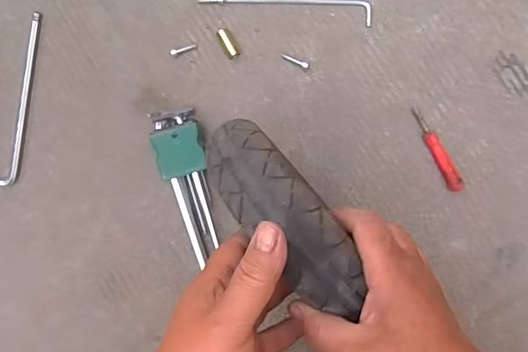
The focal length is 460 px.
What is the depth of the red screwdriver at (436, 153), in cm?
46.2
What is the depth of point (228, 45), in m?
0.466
